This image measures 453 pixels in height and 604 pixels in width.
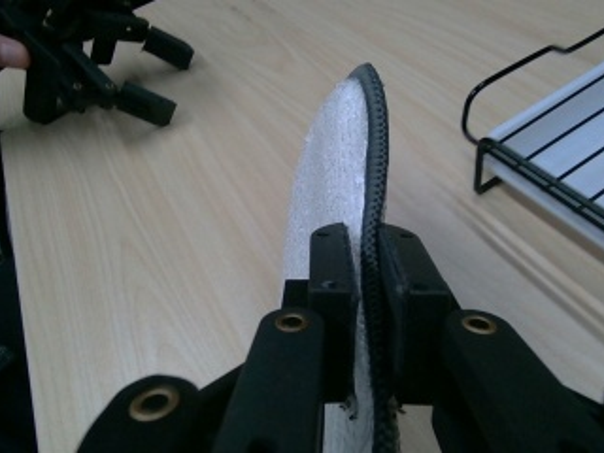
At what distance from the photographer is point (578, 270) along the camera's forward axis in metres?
0.190

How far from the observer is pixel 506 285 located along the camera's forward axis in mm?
194

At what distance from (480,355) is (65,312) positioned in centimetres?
25.3

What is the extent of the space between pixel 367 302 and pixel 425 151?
19.3 centimetres

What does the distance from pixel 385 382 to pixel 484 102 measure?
24.9cm

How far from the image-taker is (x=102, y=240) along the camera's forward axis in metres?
0.276

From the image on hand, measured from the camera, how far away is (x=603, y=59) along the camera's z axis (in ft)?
0.890

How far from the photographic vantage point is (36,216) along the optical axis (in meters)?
0.309

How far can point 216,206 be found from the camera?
10.69 inches

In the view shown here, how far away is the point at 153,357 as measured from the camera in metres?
0.215

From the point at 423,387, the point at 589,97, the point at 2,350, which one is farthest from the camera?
the point at 2,350

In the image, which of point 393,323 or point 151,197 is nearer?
point 393,323

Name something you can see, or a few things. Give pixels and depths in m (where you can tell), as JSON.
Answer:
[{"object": "disc", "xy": [331, 170]}, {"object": "rack", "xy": [601, 161], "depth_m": 0.219}]

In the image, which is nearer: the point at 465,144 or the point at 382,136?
the point at 382,136

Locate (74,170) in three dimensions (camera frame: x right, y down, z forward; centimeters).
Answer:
(-18.0, -4.4, 33.3)

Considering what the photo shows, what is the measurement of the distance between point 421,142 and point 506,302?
119 millimetres

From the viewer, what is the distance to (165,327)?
8.86 inches

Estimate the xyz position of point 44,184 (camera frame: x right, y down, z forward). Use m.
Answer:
(-0.203, -0.034, 0.332)
